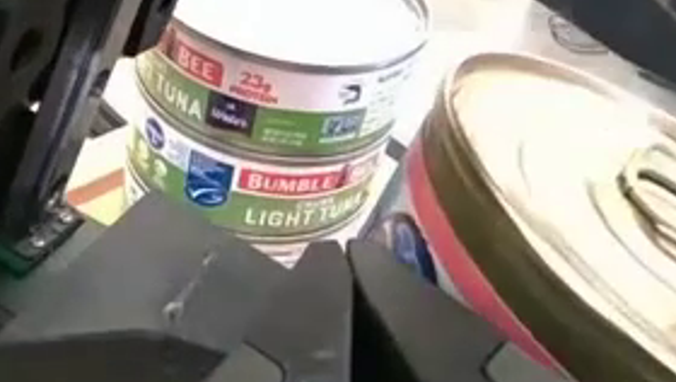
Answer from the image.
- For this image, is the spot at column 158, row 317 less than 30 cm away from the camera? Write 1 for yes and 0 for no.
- 1
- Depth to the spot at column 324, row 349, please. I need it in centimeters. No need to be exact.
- Approx. 7 cm.
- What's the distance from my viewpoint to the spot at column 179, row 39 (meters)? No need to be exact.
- Approx. 0.20 m.
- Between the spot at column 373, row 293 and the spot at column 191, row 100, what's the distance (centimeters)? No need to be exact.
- Approx. 14 cm.
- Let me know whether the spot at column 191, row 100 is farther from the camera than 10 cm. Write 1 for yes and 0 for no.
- 1
